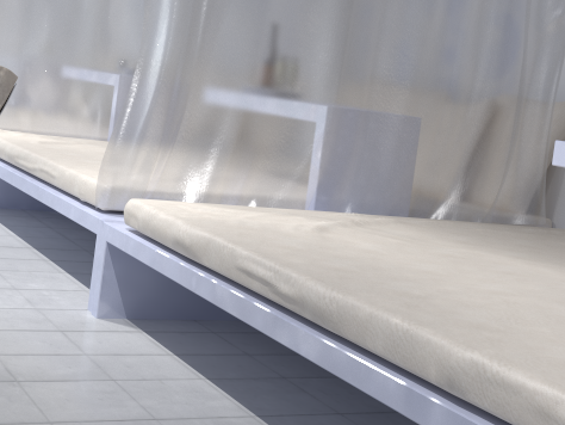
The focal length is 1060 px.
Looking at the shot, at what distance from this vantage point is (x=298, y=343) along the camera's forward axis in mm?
2251

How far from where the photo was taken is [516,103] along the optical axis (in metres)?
4.05

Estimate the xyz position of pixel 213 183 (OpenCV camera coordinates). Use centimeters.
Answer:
(-23, -10, 348)

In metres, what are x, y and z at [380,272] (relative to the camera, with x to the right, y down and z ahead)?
(0.23, 0.14, 2.46)

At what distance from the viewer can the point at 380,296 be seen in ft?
7.11

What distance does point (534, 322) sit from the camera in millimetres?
2087

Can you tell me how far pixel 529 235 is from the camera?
362 centimetres

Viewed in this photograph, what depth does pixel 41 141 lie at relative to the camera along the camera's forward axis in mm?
4767

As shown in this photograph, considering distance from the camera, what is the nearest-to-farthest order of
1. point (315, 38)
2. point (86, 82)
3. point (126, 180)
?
1. point (126, 180)
2. point (315, 38)
3. point (86, 82)

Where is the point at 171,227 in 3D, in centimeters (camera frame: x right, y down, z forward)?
(-31, 4, 290)

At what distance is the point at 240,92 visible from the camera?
349cm

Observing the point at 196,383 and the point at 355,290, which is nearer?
the point at 355,290

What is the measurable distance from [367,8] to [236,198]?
826 millimetres

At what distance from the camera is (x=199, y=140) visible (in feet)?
11.4

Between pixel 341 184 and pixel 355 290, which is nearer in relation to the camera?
pixel 355 290

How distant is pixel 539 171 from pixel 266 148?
1206 mm

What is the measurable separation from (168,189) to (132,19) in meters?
2.34

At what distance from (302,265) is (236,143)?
117 centimetres

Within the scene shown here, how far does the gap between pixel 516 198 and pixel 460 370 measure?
98.7 inches

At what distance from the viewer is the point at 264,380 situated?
2922 millimetres

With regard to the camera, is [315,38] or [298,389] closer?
[298,389]

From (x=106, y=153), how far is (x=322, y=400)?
111 centimetres

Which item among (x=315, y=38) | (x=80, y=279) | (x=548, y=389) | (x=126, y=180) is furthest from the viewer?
(x=80, y=279)
